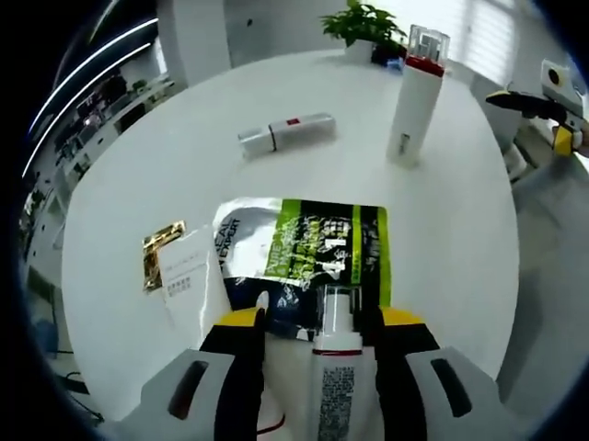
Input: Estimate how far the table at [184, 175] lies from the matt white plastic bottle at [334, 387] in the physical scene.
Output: About 27.8 centimeters.
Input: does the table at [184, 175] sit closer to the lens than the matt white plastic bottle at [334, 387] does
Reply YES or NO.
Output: NO
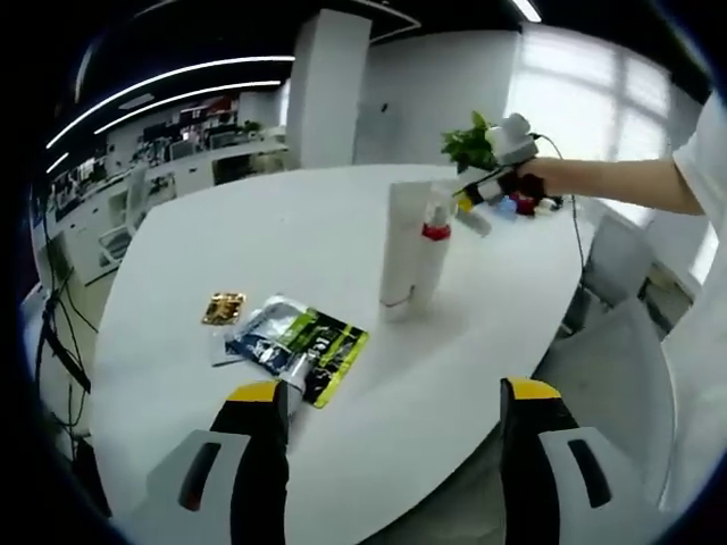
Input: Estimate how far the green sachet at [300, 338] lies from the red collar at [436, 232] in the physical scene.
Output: About 21.2 centimeters.
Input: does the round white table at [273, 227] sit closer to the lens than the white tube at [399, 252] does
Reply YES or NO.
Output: NO
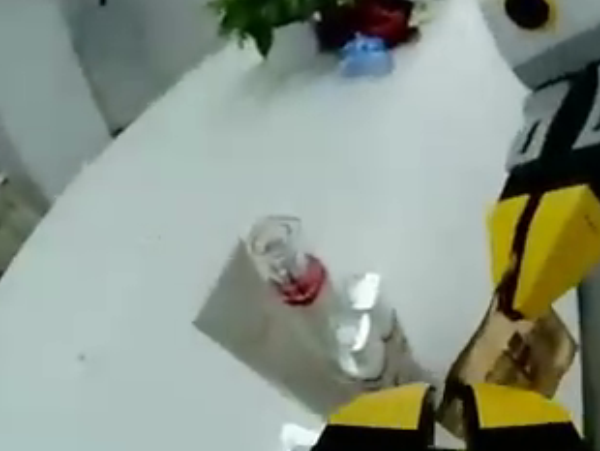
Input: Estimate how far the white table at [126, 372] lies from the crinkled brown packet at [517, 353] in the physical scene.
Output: About 47.2 centimeters.
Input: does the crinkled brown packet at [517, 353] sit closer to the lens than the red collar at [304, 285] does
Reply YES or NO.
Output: YES
